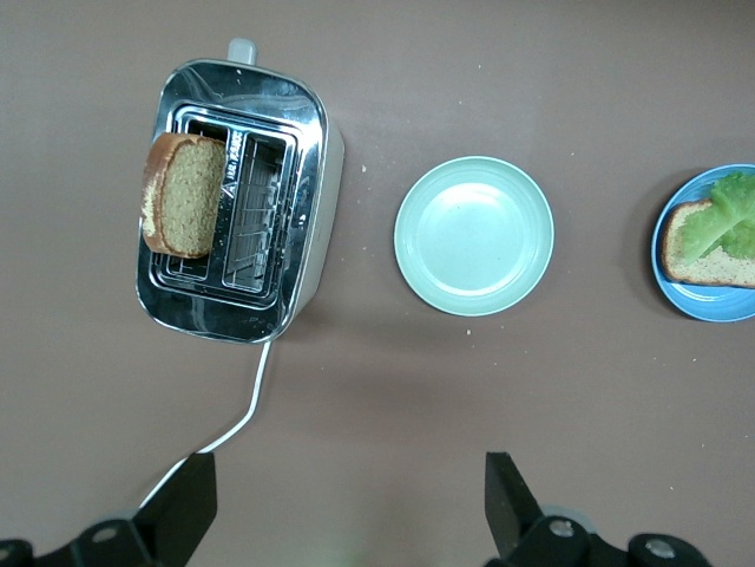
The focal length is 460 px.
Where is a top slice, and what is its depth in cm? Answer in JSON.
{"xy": [184, 165], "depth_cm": 37.3}
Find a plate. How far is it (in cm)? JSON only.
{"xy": [473, 236], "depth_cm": 58.7}
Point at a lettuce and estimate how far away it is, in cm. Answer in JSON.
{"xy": [724, 225], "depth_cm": 56.0}
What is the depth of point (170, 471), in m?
0.65
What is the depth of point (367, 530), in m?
0.67
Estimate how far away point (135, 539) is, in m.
0.10
